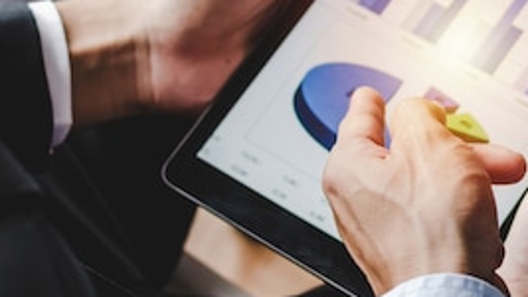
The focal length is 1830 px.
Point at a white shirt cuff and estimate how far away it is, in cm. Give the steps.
Location: (56, 68)
Edges: (46, 0), (64, 139)
Size in pixels = √((64 - 46)² + (139 - 0)²) = 140 px
Real size ≈ 7.7 cm
Depth = focal length · real size / size in pixels = 1830 · 7.7 / 140 = 100.7 cm
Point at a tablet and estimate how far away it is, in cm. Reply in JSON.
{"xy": [430, 32], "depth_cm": 103.4}
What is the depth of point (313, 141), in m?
1.011
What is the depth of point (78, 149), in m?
1.044
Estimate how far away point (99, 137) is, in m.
1.051
